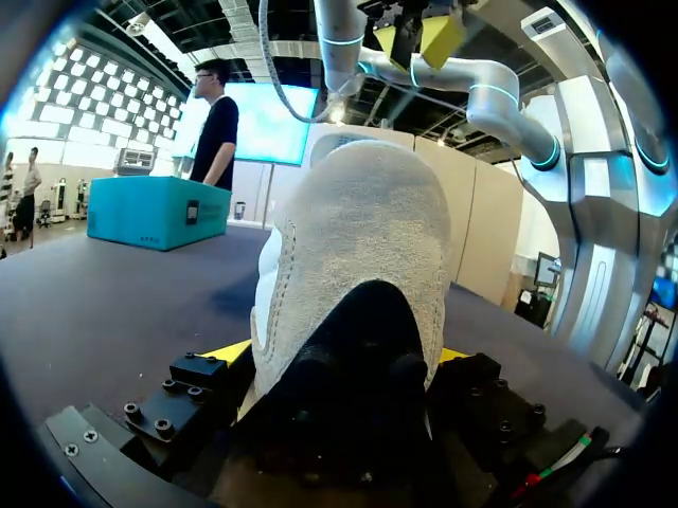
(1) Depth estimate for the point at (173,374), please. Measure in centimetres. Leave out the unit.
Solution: 6.1
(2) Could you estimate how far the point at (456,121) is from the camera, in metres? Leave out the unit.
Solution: 3.794
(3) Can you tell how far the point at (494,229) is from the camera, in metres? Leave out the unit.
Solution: 2.161
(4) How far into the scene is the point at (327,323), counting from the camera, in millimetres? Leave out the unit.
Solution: 66
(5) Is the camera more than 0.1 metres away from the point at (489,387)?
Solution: no
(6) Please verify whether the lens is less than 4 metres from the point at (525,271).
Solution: yes
